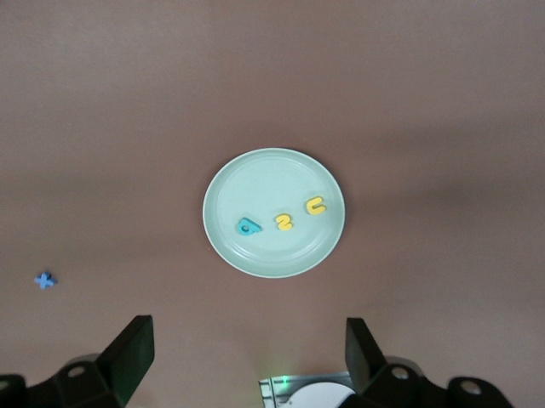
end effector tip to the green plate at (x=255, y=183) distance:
31.6 centimeters
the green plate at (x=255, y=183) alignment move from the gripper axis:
1.3 centimeters left / 5.6 centimeters up
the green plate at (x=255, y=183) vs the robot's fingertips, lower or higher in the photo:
higher
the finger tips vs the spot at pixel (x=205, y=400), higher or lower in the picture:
higher
